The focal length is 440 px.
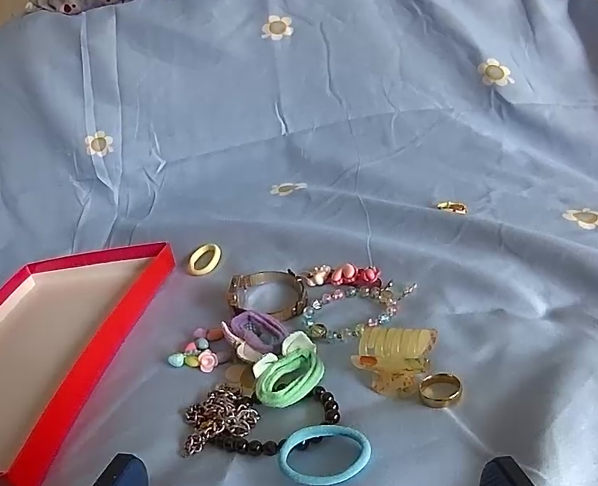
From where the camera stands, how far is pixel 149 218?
0.565m

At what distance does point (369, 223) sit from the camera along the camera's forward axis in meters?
0.405

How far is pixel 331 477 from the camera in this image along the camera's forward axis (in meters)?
0.167

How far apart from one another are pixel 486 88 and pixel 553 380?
1.548ft

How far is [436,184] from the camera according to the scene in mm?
470

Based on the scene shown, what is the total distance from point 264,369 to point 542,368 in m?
0.158

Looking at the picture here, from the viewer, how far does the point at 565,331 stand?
0.756 ft

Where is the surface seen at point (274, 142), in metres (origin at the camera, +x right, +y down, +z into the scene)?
(-0.034, -0.143, 0.613)

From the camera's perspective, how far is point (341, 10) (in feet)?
2.026

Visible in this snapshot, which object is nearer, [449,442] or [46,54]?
[449,442]

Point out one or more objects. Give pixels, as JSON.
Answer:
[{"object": "green hair tie", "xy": [291, 378]}, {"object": "clear crystal bracelet", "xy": [359, 303]}, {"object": "gold band ring", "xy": [440, 391]}, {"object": "light blue elastic hair tie", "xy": [325, 455]}, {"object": "silver metal chain", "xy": [220, 418]}]

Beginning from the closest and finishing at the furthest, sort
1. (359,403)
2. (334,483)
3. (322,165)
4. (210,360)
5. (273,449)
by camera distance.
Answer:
(334,483)
(273,449)
(359,403)
(210,360)
(322,165)

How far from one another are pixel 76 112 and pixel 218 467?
64.4 cm

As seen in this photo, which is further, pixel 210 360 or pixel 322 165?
pixel 322 165

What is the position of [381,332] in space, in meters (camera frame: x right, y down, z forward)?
(0.045, 0.048, 0.231)

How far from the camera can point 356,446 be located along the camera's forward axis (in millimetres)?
188

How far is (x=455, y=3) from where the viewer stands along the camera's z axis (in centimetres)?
57.7

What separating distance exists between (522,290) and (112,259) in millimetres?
398
